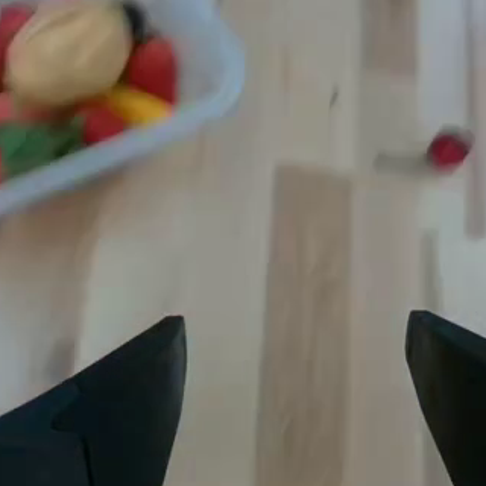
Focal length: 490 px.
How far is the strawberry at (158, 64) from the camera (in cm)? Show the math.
Real size ~ 2.7 cm
Endpoints: (147, 91), (169, 41)
Size in pixels = sqrt((169 - 147)**2 + (91 - 41)**2) = 55 px
Distance from the camera = focal length * real size / size in pixels = 490 * 2.7 / 55 = 24.1 cm
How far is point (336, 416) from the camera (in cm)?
24.7
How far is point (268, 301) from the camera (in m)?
0.26
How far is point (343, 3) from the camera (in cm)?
31.5
